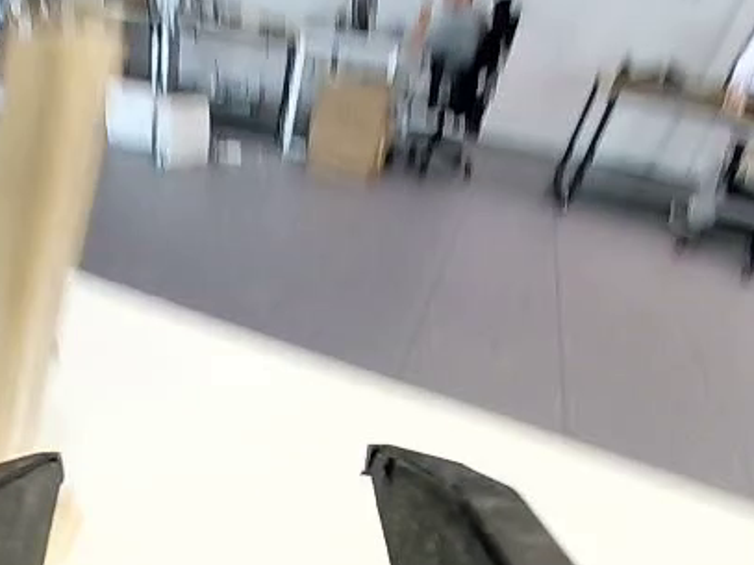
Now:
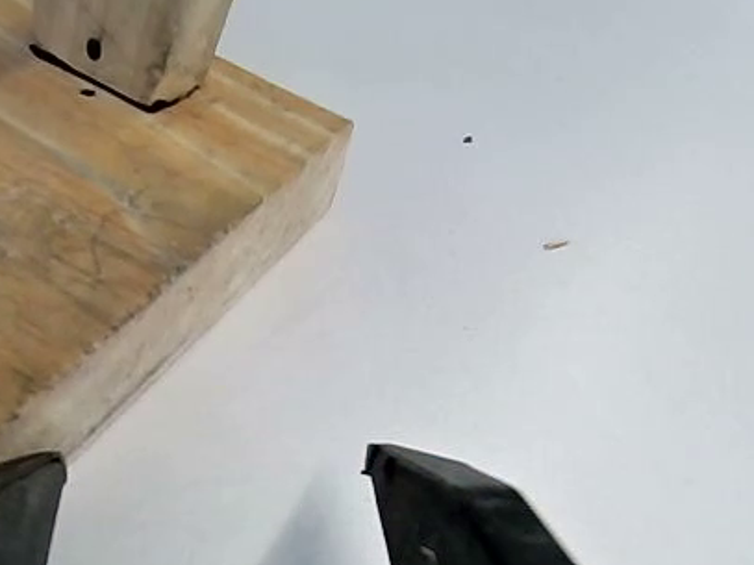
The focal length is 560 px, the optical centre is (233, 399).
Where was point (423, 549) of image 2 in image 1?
on the gripper
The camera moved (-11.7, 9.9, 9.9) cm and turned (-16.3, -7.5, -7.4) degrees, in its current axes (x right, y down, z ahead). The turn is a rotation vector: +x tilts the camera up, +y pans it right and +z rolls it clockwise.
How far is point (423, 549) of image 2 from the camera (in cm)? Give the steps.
Same point in image 1: it moves with the camera, so can't triangulate
Depth by eye ≈ 8.1 cm
